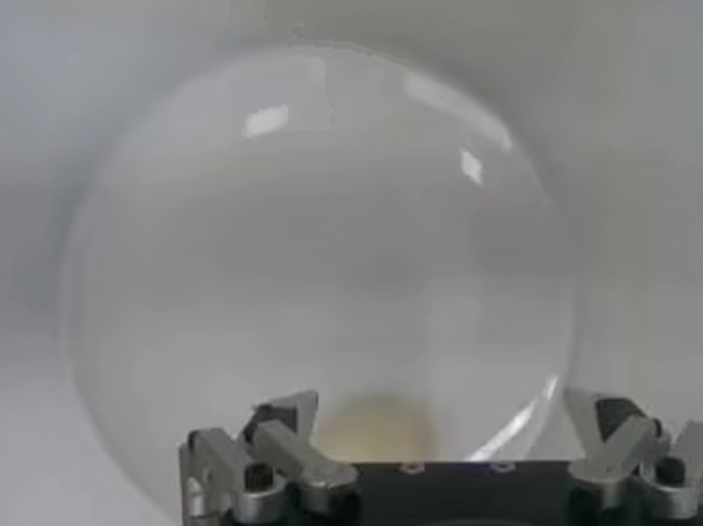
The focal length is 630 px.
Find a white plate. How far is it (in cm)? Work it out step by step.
Pixel: (319, 246)
Endpoints: (62, 305), (562, 225)
Span in pixels = √((562 − 62)² + (305 − 225)²) = 506 px
Physical span ≈ 31.8 cm
Distance = focal length × physical span / span in pixels = 630 × 31.8 / 506 = 39.6 cm
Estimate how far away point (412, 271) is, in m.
0.42
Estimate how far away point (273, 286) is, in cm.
39.5
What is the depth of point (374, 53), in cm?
41.2
